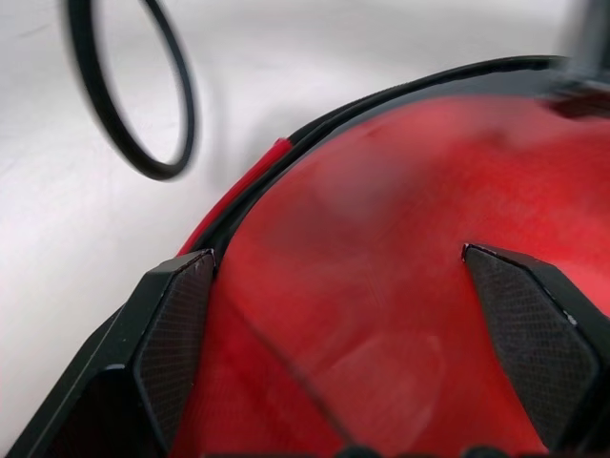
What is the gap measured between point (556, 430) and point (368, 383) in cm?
3.6

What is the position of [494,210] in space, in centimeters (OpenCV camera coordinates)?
(5.8, -0.5, 11.1)

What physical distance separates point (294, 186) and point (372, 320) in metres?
0.044

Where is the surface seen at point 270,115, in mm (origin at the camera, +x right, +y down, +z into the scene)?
(-13, -50, 166)

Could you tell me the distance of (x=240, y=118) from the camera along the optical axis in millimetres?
164

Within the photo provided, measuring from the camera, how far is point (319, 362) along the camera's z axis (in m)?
0.089

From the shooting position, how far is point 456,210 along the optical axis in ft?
0.364

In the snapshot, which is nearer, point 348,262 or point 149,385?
point 149,385

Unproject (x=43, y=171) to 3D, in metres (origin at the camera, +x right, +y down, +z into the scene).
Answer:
(-0.104, -0.023, 0.151)

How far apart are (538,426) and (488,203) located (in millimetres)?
62

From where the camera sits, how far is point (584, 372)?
2.37 inches

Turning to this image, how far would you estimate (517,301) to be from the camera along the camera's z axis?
7.9cm

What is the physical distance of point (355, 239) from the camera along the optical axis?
4.17 inches

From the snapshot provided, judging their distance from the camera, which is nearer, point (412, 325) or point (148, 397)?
point (148, 397)

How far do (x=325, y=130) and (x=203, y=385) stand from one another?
85 mm

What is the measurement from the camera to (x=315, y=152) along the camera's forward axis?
0.389 feet

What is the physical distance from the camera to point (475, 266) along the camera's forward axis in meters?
0.097

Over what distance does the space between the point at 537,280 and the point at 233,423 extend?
6.9 centimetres

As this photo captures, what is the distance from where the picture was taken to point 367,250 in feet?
0.343

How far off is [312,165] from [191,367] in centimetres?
6.7
